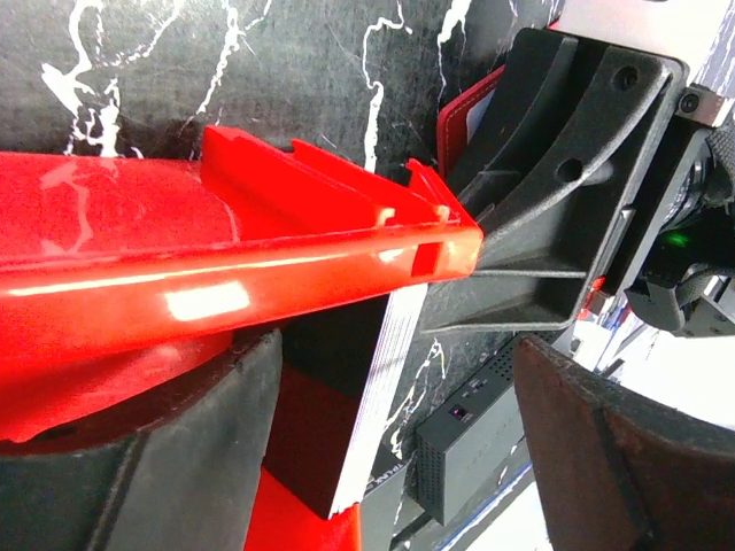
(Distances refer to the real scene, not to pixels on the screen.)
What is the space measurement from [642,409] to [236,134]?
0.108 m

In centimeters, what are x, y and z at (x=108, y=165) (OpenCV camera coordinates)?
(-5.9, -2.5, 11.8)

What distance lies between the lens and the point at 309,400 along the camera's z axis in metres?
0.146

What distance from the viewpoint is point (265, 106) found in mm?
147

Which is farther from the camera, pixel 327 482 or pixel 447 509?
pixel 447 509

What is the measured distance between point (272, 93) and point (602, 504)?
0.132 m

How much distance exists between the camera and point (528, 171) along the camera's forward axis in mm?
183

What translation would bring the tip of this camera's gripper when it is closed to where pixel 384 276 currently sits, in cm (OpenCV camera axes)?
(-0.6, -1.9, -6.3)

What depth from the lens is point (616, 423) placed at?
77 millimetres

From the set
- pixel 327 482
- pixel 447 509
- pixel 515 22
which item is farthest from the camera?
pixel 447 509

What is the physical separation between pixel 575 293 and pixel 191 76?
14.8cm

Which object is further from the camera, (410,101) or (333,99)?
(410,101)

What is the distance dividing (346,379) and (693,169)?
16.9 cm

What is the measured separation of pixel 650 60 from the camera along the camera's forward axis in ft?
0.479

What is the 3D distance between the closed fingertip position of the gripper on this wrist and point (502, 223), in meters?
0.053

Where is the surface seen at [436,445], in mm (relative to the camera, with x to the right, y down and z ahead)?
(43, 105, 303)

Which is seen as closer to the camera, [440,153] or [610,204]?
[610,204]

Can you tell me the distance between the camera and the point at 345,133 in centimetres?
17.2

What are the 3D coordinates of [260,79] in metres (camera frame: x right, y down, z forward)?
(-0.030, -0.055, 0.142)

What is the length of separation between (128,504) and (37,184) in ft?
0.217

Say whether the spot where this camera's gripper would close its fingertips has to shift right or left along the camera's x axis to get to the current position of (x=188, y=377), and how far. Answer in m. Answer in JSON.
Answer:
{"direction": "left", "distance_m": 0.045}

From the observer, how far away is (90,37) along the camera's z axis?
0.112 meters

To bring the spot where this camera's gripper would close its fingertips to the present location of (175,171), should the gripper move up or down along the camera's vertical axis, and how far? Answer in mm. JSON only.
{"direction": "up", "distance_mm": 45}

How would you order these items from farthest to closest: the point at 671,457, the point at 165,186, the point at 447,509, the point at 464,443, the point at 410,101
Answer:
the point at 447,509, the point at 464,443, the point at 410,101, the point at 165,186, the point at 671,457

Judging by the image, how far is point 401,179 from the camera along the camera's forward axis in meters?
0.202

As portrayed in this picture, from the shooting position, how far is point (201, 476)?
0.093 meters
